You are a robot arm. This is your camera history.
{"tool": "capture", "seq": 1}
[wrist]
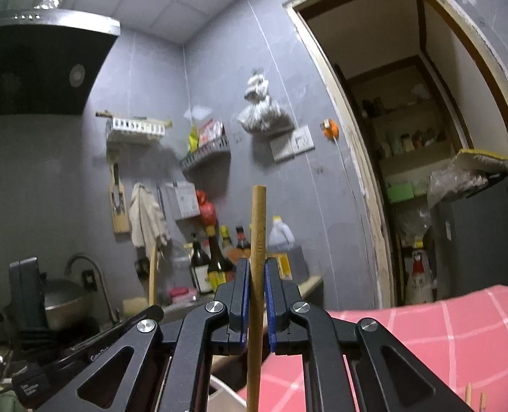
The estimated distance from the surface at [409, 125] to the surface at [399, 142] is 202 millimetres.
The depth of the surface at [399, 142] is 1584 millimetres.
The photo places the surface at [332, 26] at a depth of 1153 millimetres.
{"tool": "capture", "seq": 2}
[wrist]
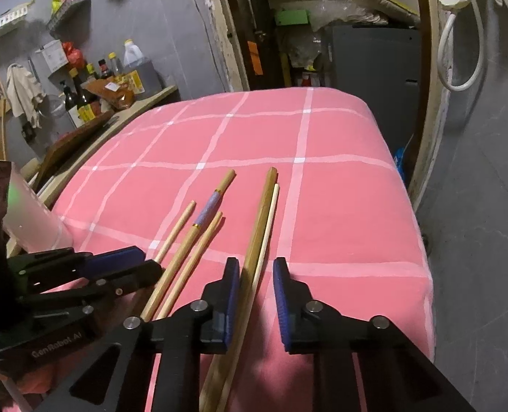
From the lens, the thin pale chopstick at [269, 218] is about 164 millimetres away.
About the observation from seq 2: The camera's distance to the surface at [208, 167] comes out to 230 millimetres.
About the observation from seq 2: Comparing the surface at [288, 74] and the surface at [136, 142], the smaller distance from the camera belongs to the surface at [136, 142].
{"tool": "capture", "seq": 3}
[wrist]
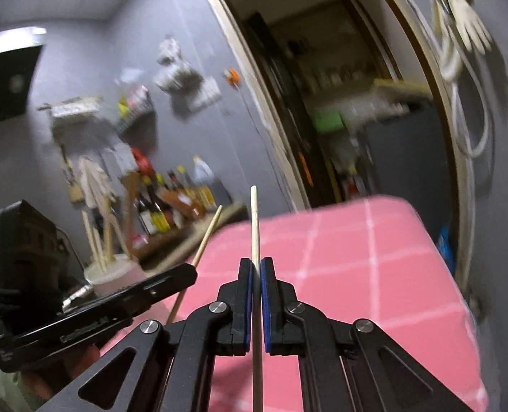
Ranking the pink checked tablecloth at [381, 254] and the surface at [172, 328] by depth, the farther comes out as the pink checked tablecloth at [381, 254].
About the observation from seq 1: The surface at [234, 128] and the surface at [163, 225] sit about 539 millimetres from each other.
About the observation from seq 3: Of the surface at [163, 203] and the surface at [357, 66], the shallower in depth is the surface at [163, 203].
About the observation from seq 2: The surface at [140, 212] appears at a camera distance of 204 millimetres.
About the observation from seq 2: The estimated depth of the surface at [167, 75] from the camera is 688 millimetres.
